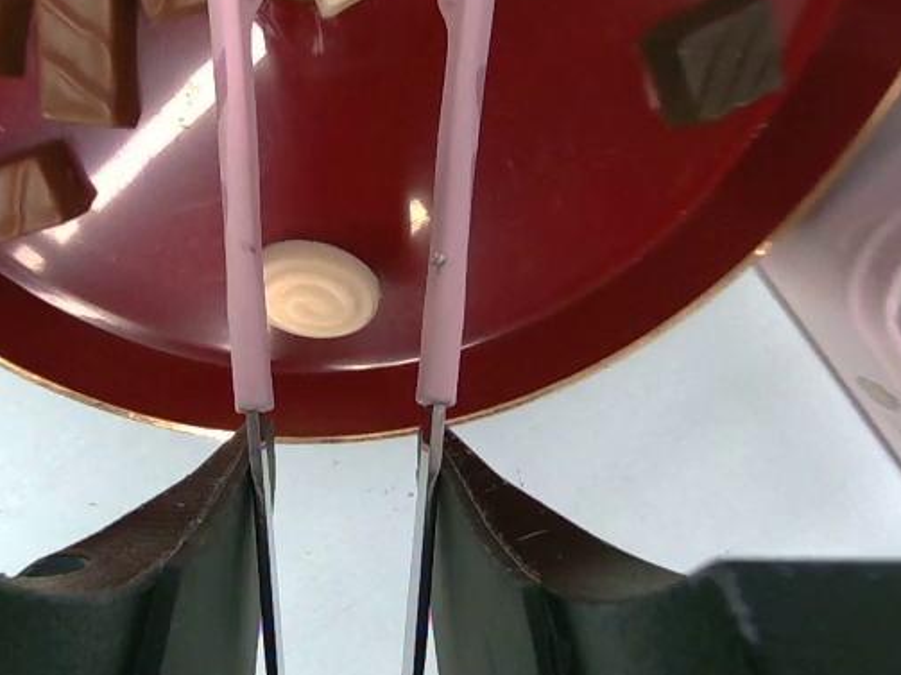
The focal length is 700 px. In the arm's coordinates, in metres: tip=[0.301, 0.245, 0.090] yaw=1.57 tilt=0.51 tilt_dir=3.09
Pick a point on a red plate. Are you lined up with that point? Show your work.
Red plate: pixel (615, 213)
Going straight down, the gripper lands at: (341, 337)
Error right in the image ≈ 0.080 m
Error up in the image ≈ 0.033 m
Image right, in the arm's axes = (cos(yaw), sin(yaw)) = (cos(1.57), sin(1.57)) = (0.001, 1.000)
Image up, in the arm's axes = (-sin(yaw), cos(yaw)) = (-1.000, 0.001)
Move = error right * image right + error up * image up = 0.080 * (0.001, 1.000) + 0.033 * (-1.000, 0.001) = (-0.033, 0.080) m
New position = tip + move = (0.301, 0.245) + (-0.033, 0.080) = (0.268, 0.325) m
Distance to move = sqrt((-0.033)^2 + 0.080^2) = 0.087 m
Lined up (within 0.02 m)? 0.087 >= 0.02, so no
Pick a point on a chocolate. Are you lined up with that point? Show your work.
Chocolate: pixel (85, 17)
Going straight down, the gripper lands at: (341, 337)
Error right in the image ≈ -0.058 m
Error up in the image ≈ 0.084 m
Image right, in the arm's axes = (cos(yaw), sin(yaw)) = (cos(1.57), sin(1.57)) = (0.001, 1.000)
Image up, in the arm's axes = (-sin(yaw), cos(yaw)) = (-1.000, 0.001)
Move = error right * image right + error up * image up = -0.058 * (0.001, 1.000) + 0.084 * (-1.000, 0.001) = (-0.084, -0.058) m
New position = tip + move = (0.301, 0.245) + (-0.084, -0.058) = (0.217, 0.187) m
Distance to move = sqrt((-0.084)^2 + (-0.058)^2) = 0.102 m
Lined up (within 0.02 m)? 0.102 >= 0.02, so no
